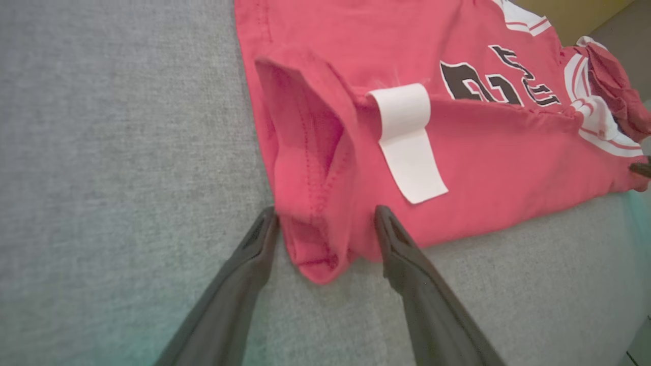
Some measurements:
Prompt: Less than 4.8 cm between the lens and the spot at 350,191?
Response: No

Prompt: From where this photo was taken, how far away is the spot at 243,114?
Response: About 10.9 cm.

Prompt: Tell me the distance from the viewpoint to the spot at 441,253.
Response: The spot at 441,253 sits about 12.6 cm away.

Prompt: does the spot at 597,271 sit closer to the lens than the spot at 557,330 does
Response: No

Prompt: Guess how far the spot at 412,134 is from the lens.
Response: About 12.6 cm.

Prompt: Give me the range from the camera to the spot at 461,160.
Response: It's 14.4 cm away.

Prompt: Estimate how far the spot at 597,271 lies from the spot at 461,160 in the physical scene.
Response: It's about 17.2 cm.

